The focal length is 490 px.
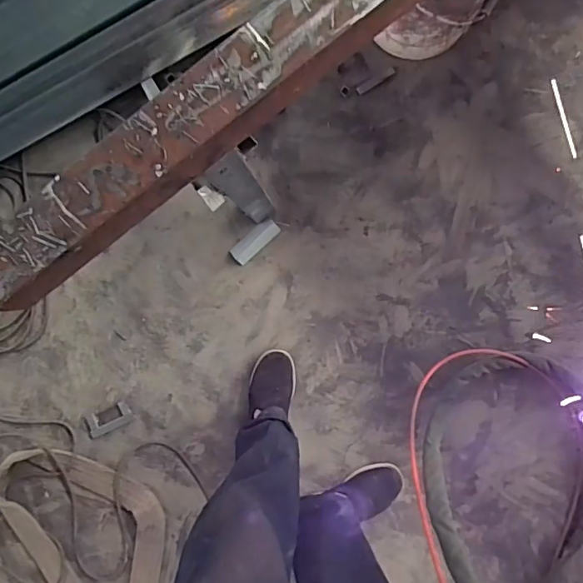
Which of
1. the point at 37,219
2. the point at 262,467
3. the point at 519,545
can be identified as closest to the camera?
the point at 37,219

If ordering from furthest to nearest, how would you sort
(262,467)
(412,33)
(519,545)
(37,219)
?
(519,545)
(412,33)
(262,467)
(37,219)

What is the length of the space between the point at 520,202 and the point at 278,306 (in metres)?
0.625

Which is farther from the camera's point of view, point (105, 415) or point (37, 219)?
point (105, 415)

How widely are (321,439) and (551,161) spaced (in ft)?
2.800

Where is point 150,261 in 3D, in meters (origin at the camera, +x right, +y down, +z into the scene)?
(-0.352, -0.076, 1.221)

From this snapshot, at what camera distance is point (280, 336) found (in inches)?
47.50

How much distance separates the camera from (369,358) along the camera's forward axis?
46.82 inches

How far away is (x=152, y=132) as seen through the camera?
0.560 metres

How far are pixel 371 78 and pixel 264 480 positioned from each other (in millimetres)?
922

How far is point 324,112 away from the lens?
3.844 feet

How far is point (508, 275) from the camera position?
1158 millimetres

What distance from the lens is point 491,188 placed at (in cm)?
115.3

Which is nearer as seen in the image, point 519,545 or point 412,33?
point 412,33

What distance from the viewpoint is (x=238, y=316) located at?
121.1 centimetres

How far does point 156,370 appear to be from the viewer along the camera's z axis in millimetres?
1225

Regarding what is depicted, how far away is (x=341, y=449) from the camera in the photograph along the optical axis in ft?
3.919

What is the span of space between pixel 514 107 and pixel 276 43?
2.641ft

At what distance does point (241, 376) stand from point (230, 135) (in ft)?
2.432

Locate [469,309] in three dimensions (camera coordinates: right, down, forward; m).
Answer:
(0.425, 0.043, 1.169)

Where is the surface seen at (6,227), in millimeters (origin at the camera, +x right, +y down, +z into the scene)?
(-332, -74, 569)

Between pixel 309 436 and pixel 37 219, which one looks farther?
pixel 309 436

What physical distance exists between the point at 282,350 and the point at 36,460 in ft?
2.212
